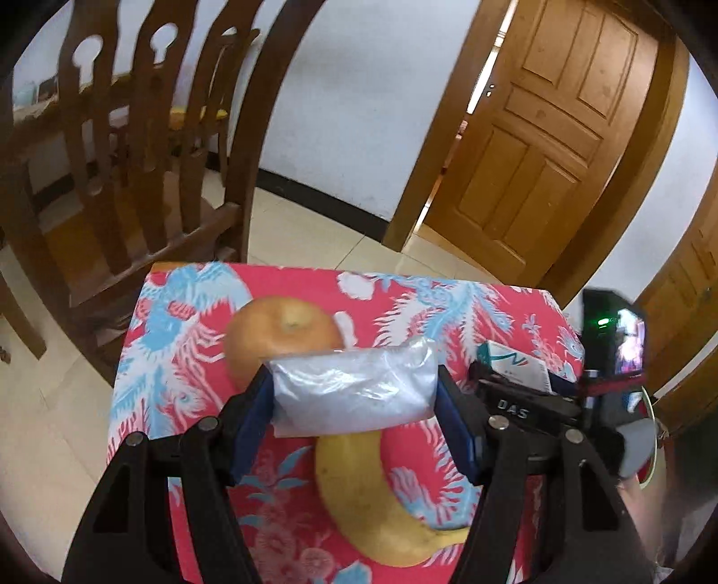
The front-to-back separation from the apple near (282, 337) back to the red flowered tablecloth near (188, 342) is 1.6 in.
Relative to the camera, the banana near (376, 493) sits at a depth of 4.7 in.
The direct distance between the banana near (376, 493) and the red flowered tablecloth near (188, 342) works out to 6.5 in.
From the lens, pixel (289, 253) is about 45.6 in away.
The range from the camera to pixel (380, 256) is 51.6 in.
The distance from the camera to pixel (159, 471) is 2.2 in.
Seen from the camera, of pixel (529, 197) and pixel (404, 329) the further one is pixel (529, 197).
Pixel (302, 64) is at a depth of 36.5 in.
